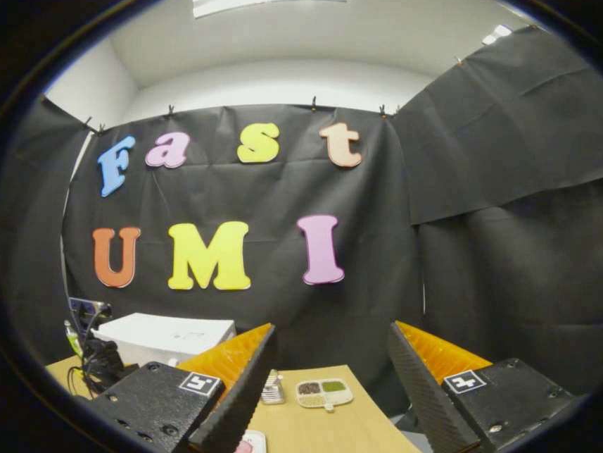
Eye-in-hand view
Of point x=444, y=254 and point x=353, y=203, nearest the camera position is point x=444, y=254.
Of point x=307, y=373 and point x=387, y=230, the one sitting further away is point x=387, y=230.
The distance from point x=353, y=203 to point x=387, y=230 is 20.2 centimeters.
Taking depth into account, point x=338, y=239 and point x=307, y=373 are 61.0 centimeters apart.
